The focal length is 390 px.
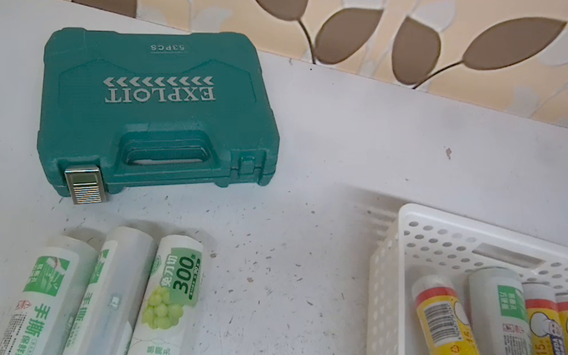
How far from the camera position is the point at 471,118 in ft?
2.05

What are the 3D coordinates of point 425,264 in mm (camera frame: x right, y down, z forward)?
(151, 92, 432)

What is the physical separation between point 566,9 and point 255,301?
1.721 ft

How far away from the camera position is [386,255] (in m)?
0.39

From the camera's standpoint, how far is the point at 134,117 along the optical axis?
1.284 feet

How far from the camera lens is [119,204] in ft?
1.28

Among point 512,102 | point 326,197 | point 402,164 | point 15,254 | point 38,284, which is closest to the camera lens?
point 38,284

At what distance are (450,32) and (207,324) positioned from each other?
1.621ft

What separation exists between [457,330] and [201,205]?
0.885ft

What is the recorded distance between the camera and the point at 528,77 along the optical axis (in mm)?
634

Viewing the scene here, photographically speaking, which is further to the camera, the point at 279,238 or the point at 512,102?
the point at 512,102

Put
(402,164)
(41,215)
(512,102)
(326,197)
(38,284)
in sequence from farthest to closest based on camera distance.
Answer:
(512,102) → (402,164) → (326,197) → (41,215) → (38,284)

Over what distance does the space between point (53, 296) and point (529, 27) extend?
0.64m

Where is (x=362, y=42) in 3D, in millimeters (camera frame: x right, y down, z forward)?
(107, -175, 605)

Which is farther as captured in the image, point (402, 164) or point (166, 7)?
point (166, 7)

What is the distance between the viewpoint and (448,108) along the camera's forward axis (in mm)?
625

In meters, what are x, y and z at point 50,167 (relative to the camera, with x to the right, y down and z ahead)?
(-0.219, -0.008, 0.340)

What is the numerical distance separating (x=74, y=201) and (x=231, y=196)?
6.51 inches

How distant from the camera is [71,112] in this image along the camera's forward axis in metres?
0.38

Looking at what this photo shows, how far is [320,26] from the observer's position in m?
0.59

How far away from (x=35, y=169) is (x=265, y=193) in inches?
9.99

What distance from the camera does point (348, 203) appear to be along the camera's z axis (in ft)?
1.55

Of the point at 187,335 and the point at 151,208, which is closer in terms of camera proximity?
the point at 187,335
